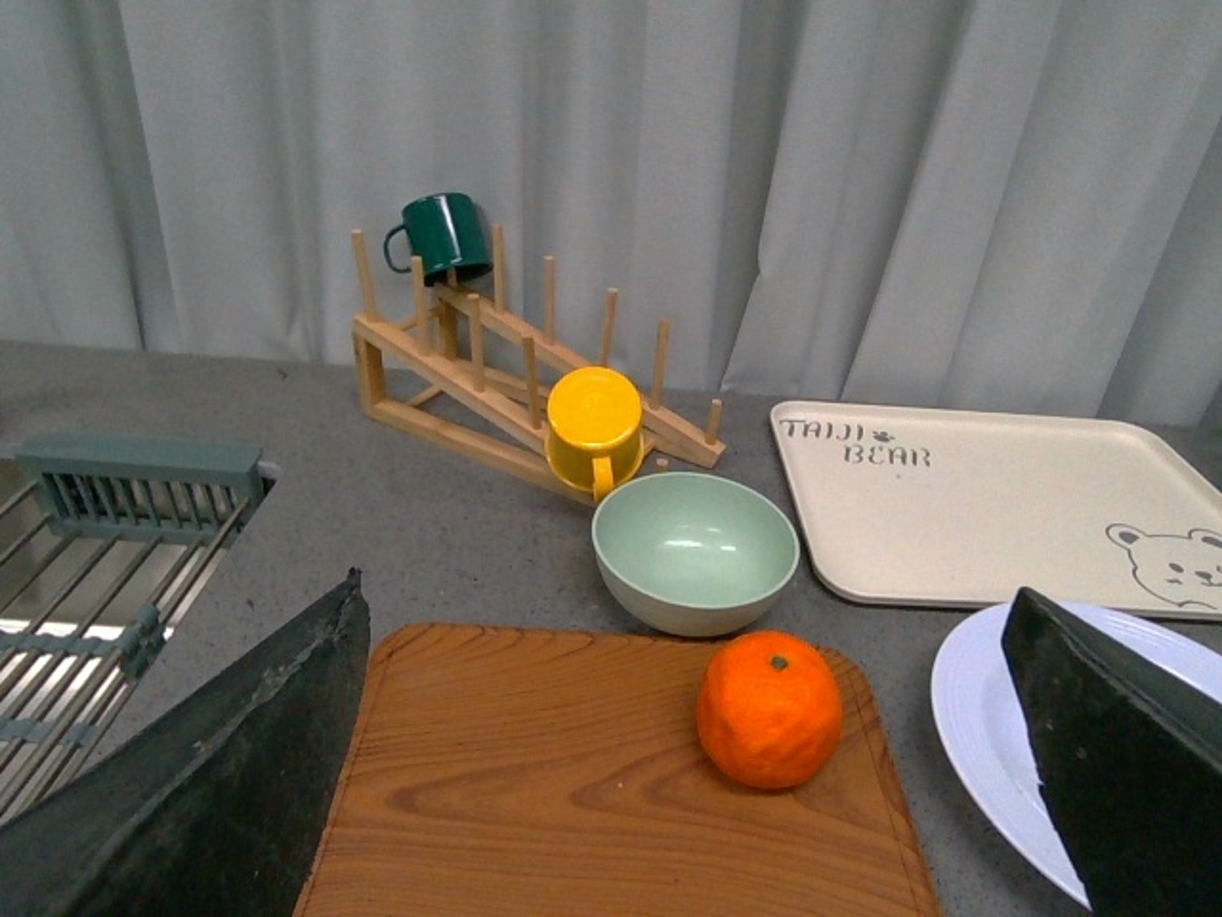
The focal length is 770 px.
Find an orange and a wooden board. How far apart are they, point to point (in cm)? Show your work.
Orange: at (770, 711), depth ≈ 36.7 cm
Wooden board: at (527, 774), depth ≈ 40.2 cm
Difference across the image ≈ 12.9 cm
Depth difference = 40.2 − 36.7 = 3.5 cm
Straight-line distance = √(difference across the image² + depth difference²) = √(12.9² + 3.5²) = 13.4 cm
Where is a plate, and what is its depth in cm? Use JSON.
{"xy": [978, 715], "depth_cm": 43.1}
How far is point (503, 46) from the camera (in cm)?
63.5
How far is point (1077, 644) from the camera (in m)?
0.085
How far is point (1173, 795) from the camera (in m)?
0.072
